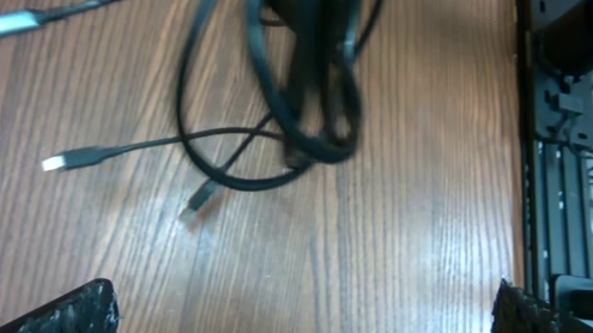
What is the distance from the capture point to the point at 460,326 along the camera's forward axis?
1.092 feet

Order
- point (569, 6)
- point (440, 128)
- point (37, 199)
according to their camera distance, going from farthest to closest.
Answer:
point (569, 6), point (440, 128), point (37, 199)

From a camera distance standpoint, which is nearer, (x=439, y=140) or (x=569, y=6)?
(x=439, y=140)

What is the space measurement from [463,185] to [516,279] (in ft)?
0.326

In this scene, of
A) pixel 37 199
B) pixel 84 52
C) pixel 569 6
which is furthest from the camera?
pixel 569 6

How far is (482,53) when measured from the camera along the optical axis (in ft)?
1.362

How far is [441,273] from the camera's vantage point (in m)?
0.343

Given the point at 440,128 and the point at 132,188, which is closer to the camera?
the point at 132,188

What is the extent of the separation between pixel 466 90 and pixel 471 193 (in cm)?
11.0

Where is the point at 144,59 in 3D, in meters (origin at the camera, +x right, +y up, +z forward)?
(-0.136, 0.096, 0.352)

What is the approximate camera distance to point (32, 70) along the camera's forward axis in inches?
13.14

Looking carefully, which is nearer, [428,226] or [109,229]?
[109,229]

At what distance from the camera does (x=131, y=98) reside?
1.117ft

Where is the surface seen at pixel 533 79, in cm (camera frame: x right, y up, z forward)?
(24.2, 8.9, 38.5)

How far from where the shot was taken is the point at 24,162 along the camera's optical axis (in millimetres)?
313

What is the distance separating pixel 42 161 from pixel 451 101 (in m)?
0.374

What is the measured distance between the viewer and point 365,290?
32.9 centimetres

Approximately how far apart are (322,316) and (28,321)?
0.273 m

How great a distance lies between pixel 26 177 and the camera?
12.23 inches

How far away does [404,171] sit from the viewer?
14.29 inches

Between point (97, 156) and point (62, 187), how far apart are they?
3.5 centimetres

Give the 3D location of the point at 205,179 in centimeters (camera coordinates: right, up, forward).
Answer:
(-7.6, -1.1, 33.2)

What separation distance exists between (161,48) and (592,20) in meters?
0.388
